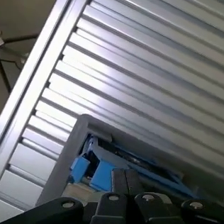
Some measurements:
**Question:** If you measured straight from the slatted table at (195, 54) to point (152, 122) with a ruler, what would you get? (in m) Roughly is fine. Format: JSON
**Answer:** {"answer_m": 0.11}

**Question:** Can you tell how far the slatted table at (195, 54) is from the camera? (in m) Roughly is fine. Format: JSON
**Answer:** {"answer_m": 0.36}

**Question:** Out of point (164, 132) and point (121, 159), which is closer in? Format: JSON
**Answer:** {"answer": "point (121, 159)"}

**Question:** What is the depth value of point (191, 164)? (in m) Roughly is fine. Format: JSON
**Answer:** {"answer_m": 0.37}

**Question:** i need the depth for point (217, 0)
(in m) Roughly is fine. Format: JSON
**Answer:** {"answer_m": 0.36}

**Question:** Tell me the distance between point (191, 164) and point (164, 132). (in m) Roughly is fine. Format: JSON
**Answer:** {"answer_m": 0.06}

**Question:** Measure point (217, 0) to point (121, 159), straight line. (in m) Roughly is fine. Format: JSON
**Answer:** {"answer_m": 0.26}

